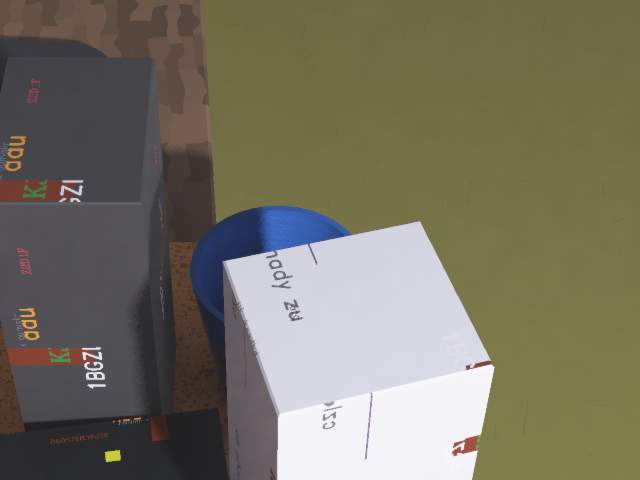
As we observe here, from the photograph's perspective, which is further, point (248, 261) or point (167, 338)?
point (167, 338)

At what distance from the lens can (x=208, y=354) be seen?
2.126ft

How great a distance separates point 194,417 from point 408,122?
4.400ft

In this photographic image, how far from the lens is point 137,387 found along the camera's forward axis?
539 millimetres

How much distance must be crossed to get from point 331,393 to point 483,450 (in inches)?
43.53

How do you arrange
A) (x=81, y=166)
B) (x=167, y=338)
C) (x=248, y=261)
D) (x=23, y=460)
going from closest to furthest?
(x=248, y=261)
(x=81, y=166)
(x=23, y=460)
(x=167, y=338)

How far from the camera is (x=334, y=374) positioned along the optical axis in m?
0.40

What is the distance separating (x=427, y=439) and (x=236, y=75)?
1534 mm

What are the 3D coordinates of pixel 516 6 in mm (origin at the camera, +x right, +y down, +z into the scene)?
(308, -366, 2059)

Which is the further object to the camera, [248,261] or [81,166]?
[81,166]

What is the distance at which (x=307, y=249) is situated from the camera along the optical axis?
1.439 ft

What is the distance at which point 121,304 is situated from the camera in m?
0.50

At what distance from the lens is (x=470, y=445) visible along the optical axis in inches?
17.13

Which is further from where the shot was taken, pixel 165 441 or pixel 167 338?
pixel 167 338

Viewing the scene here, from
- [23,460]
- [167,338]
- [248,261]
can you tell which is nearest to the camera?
[248,261]

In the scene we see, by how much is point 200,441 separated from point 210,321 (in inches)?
2.17

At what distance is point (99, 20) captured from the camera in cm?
83.5

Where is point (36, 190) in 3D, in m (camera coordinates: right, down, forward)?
(-0.101, -0.018, 0.467)

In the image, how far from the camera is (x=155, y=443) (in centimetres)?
54.1

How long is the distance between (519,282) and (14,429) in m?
1.11

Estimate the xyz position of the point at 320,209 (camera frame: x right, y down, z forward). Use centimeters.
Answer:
(0.1, -4.0, 173.1)

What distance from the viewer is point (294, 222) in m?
0.61

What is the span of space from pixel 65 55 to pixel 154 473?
34.4 centimetres
